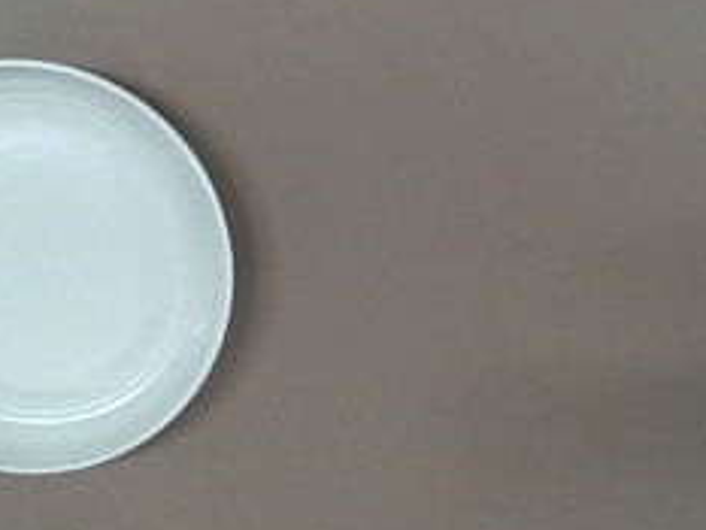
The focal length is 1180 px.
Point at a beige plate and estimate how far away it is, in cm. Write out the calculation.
Position in the image: (22, 265)
Endpoints: (24, 62), (24, 473)
Size in the image = 473 − 62 = 411 px
Actual size ≈ 19.9 cm
Distance = focal length × actual size ÷ size in the image = 1180 × 19.9 ÷ 411 = 57.1 cm
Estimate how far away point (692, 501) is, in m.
0.572
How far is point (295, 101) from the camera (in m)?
0.555
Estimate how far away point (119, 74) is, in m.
0.556
